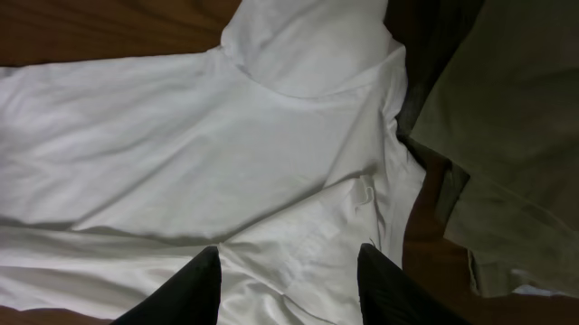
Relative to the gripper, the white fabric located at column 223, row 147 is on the left.
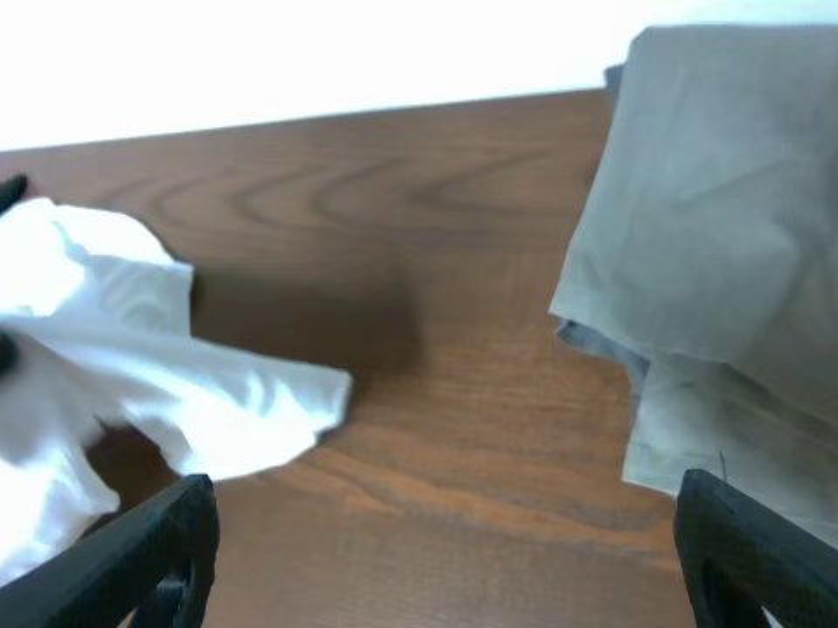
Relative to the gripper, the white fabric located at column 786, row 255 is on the right.
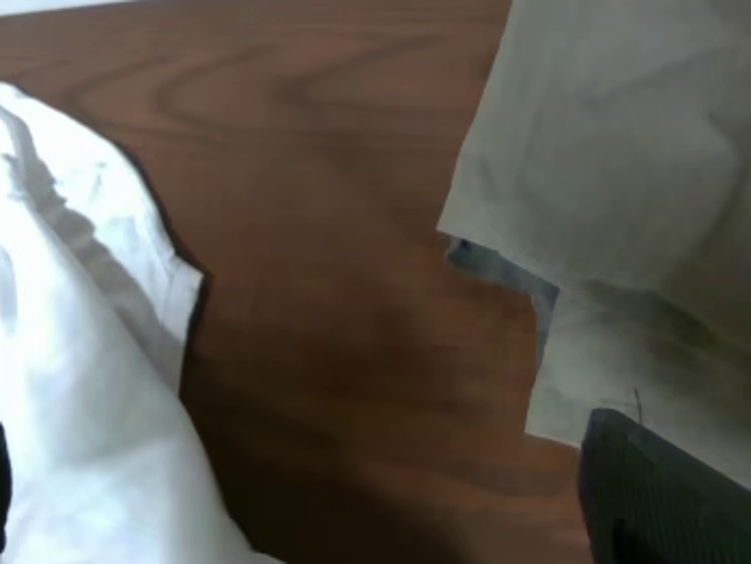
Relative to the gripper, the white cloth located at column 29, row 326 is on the left.
